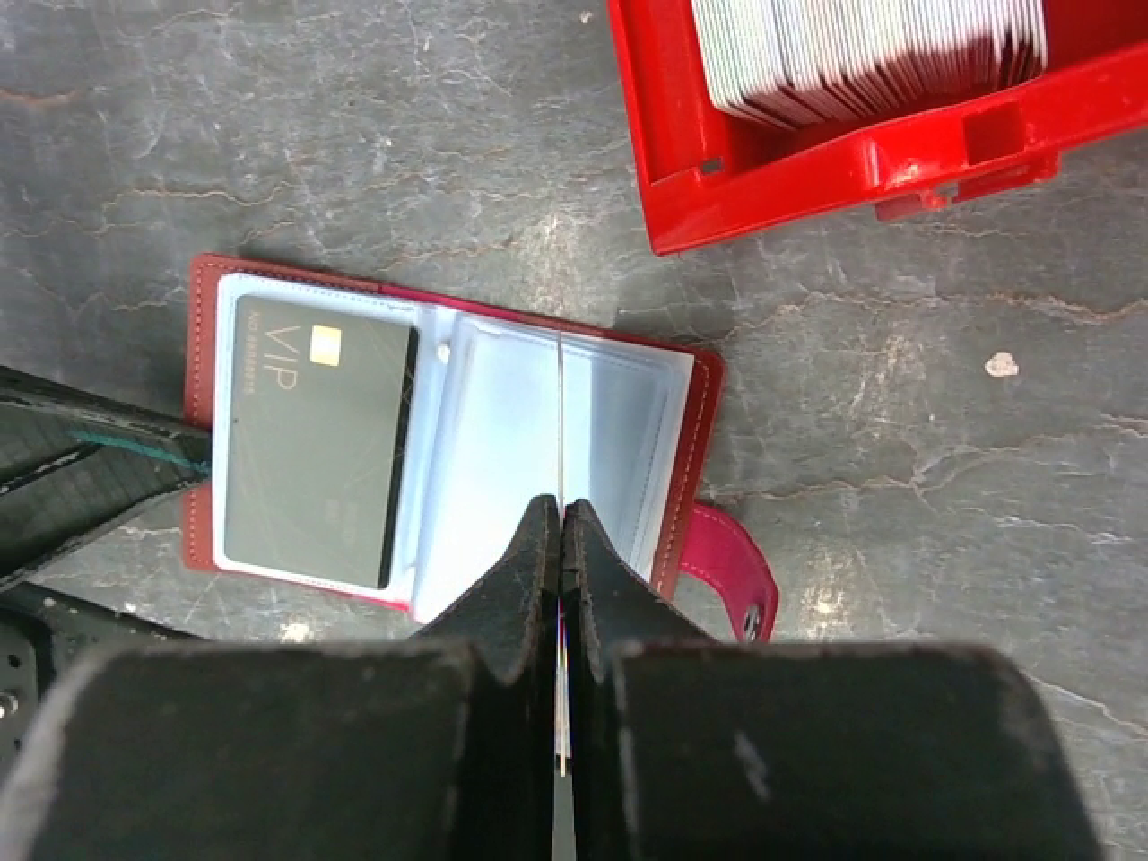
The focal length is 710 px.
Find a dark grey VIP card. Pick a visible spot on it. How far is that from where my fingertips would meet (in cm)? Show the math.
Where the fingertips would meet: at (560, 516), depth ≈ 14.9 cm
Dark grey VIP card: at (320, 377), depth ≈ 20.8 cm
Ahead = object depth − fingertip depth = 20.8 − 14.9 = 5.9 cm
Right of the fingertips ≈ -7.2 cm
Down from the fingertips ≈ -3.4 cm
Total distance = √(ahead² + right² + down²) = √(5.9² + (-7.2)² + (-3.4)²) = 9.9 cm
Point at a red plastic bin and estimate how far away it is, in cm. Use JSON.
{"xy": [720, 178], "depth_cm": 13.4}
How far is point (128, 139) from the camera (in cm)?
22.1
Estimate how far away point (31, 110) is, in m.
0.23
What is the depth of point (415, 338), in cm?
20.1
